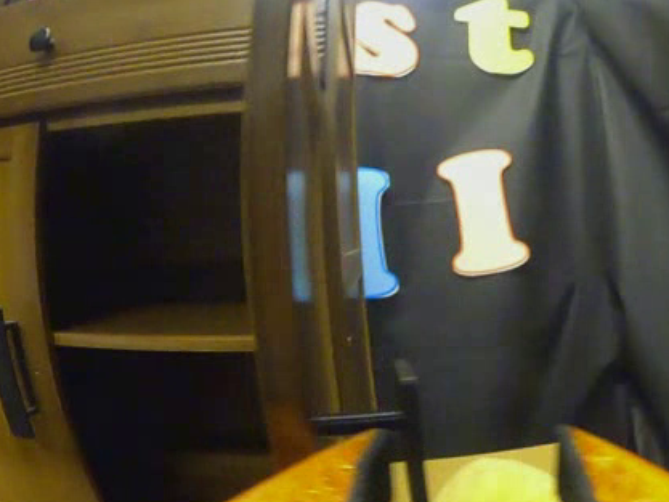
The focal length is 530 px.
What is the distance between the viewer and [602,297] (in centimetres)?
98.6

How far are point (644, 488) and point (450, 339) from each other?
1.020 meters

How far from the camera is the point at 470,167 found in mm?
1087

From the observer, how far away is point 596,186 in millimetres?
1027

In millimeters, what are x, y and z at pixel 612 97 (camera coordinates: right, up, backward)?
(592, 385, -959)

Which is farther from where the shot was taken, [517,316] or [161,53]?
[517,316]

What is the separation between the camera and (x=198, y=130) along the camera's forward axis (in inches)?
18.26

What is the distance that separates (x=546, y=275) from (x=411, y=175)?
399mm

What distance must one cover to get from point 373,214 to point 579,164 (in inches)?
19.54

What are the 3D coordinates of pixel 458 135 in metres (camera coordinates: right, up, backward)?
(0.271, 0.295, -1.108)

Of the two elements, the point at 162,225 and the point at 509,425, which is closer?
the point at 162,225

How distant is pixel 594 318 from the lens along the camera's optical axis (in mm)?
1017

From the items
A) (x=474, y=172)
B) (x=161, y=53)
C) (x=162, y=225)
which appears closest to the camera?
(x=161, y=53)

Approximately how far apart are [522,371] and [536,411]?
0.418ft

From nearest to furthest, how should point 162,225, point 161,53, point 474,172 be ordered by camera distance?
1. point 161,53
2. point 162,225
3. point 474,172

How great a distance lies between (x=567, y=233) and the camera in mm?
1097

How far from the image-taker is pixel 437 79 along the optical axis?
3.694 feet

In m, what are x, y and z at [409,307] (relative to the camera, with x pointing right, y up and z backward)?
(0.158, -0.137, -1.092)

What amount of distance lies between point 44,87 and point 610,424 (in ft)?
3.909

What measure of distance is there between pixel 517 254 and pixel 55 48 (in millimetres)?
986

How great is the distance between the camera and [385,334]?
1.093m

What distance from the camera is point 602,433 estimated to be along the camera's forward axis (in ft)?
3.235

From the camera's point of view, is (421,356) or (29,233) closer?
(29,233)
